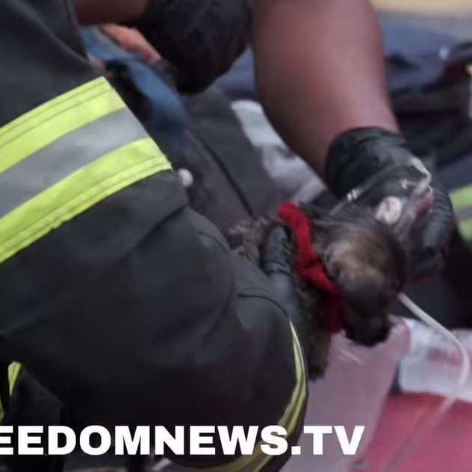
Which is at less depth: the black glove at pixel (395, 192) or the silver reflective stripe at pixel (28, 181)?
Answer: the silver reflective stripe
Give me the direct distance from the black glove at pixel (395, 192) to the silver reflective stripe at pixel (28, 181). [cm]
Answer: 54.8 centimetres
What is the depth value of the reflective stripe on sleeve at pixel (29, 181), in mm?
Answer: 1449 millimetres
